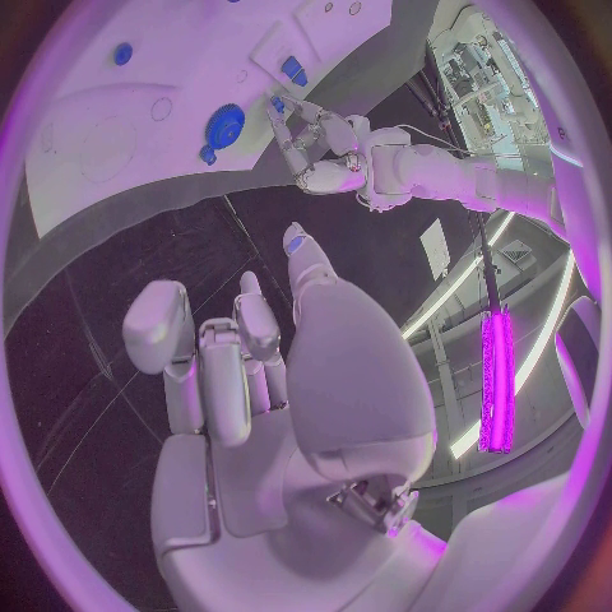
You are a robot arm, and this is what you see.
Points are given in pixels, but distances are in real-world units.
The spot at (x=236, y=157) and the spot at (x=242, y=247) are 64.1 centimeters apart.
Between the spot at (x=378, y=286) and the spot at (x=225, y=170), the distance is 96.0 centimeters.
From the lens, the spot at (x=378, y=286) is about 99.8 centimeters away.
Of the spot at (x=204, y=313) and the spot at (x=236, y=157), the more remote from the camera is the spot at (x=204, y=313).
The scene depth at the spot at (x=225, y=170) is 27.6 centimeters.
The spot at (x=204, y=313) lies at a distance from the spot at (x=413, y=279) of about 119.9 centimeters.
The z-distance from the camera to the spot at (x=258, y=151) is 30.4 centimeters.
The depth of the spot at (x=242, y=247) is 88.2 centimeters.
